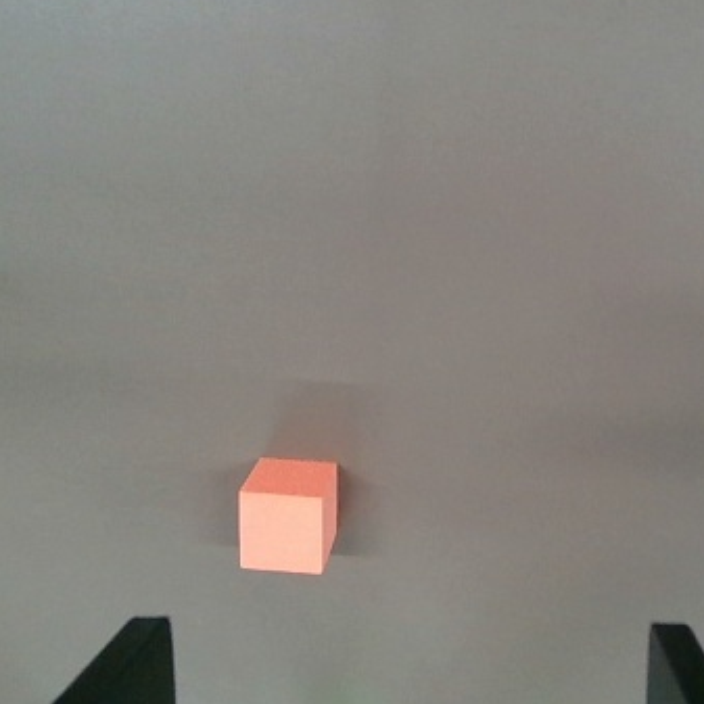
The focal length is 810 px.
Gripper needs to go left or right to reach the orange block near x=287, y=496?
left
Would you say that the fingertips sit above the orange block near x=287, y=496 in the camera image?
no
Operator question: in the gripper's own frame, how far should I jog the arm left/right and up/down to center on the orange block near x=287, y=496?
left 4.6 in, down 3.8 in
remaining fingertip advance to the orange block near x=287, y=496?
16.1 in
